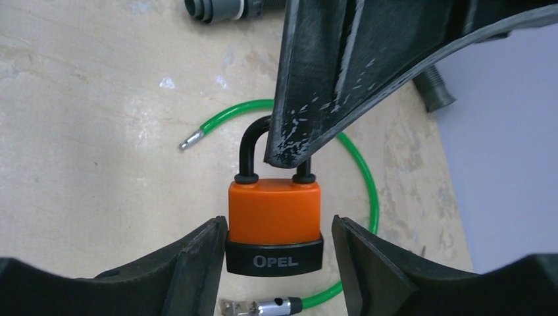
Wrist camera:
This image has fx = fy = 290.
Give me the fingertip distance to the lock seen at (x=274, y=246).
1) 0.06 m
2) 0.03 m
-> 2)
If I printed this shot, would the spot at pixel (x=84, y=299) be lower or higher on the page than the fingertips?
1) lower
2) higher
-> 1)
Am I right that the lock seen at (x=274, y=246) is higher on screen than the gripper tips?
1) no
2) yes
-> 1)
